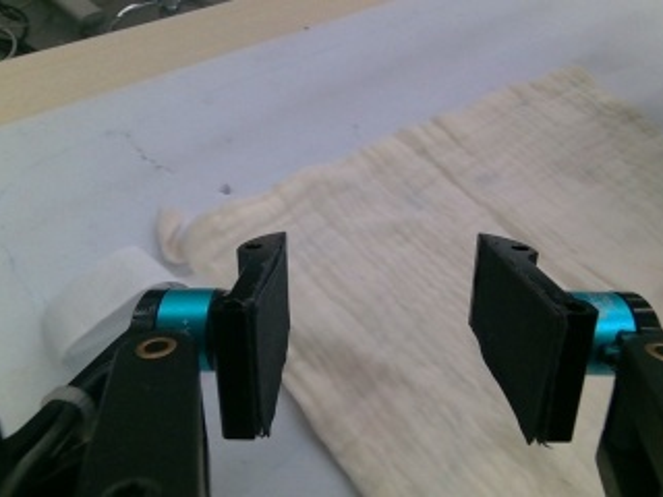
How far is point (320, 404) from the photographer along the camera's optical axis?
0.168 meters

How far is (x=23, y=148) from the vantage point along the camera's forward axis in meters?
0.216

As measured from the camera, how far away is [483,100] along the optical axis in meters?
0.284

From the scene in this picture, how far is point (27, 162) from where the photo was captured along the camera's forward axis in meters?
0.212

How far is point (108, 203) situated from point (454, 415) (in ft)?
0.570

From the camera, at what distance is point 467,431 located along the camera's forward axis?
16.9 centimetres

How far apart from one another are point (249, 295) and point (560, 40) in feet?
1.204

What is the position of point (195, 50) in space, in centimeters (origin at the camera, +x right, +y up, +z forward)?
(-8.4, 12.2, 27.8)

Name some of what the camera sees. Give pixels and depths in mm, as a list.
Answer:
- small white scrap [94,301]: 175 mm
- cloth [409,241]: 215 mm

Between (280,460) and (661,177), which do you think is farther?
(661,177)

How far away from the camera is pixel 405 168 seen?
241 millimetres

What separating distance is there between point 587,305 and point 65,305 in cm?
17.5

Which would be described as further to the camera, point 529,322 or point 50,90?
point 50,90

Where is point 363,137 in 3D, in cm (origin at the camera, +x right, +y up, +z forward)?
(1.8, 6.2, 25.1)

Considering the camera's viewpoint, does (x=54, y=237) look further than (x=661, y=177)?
No

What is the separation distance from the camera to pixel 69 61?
266 millimetres

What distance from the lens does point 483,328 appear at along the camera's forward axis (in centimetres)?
10.5
